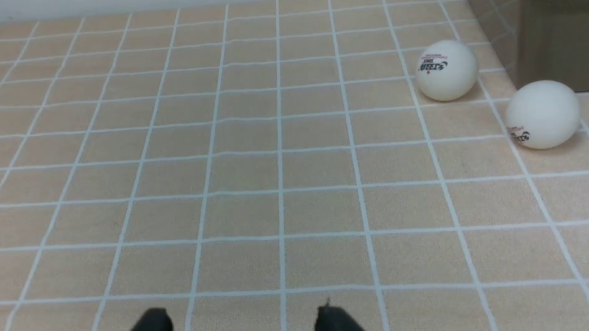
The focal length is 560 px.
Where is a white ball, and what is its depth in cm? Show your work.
Location: (542, 112)
Endpoints: (542, 81), (542, 149)
Span in pixels = 149 - 81 = 68 px
Physical span ≈ 3.9 cm
Distance from the camera = focal length · physical span / span in pixels = 560 · 3.9 / 68 = 32.1 cm
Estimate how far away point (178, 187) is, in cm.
35.9
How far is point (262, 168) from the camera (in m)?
0.36
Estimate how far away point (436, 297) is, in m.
0.28
